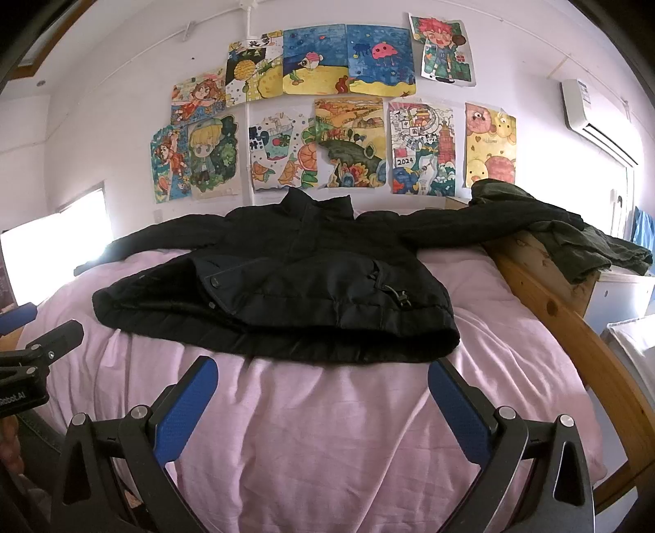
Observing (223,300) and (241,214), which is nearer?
(223,300)

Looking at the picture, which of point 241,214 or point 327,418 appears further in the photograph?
point 241,214

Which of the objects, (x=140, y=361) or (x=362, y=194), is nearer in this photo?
(x=140, y=361)

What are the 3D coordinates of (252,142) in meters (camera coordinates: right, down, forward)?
(-0.281, -0.565, 0.854)

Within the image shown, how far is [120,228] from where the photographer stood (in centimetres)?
109.3

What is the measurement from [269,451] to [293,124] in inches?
38.97

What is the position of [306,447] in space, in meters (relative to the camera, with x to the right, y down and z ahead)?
(-0.013, 0.121, 0.160)

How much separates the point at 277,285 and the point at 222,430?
0.166m

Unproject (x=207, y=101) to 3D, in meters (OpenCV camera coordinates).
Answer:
(-0.495, -0.782, 0.771)

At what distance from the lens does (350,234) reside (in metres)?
0.643

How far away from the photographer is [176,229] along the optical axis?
58.9cm

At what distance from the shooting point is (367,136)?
808 millimetres

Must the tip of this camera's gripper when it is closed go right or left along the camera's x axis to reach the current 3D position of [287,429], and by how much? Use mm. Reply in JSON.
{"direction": "left", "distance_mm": 29}

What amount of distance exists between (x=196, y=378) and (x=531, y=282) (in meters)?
0.497

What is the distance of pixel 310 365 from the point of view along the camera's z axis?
0.233 m

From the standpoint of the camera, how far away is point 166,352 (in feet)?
0.758

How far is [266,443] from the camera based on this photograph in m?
0.163

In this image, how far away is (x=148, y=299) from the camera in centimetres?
26.8

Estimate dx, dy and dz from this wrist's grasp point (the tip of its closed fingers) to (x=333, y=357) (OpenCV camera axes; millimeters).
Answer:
(8, 31, 99)

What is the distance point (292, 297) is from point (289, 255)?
303 mm

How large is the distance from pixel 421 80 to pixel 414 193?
1.591 ft

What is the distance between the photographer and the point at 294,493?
0.433 feet

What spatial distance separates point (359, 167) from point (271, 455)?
0.927 meters

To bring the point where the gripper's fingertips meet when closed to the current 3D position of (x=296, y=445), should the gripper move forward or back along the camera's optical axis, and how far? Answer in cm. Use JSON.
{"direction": "forward", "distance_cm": 3.2}

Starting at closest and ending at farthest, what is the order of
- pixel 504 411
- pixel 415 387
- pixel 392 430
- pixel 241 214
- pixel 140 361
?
1. pixel 504 411
2. pixel 392 430
3. pixel 415 387
4. pixel 140 361
5. pixel 241 214

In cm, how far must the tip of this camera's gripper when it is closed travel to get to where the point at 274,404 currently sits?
10.2

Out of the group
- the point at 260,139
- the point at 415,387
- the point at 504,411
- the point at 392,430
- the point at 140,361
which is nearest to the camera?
the point at 504,411
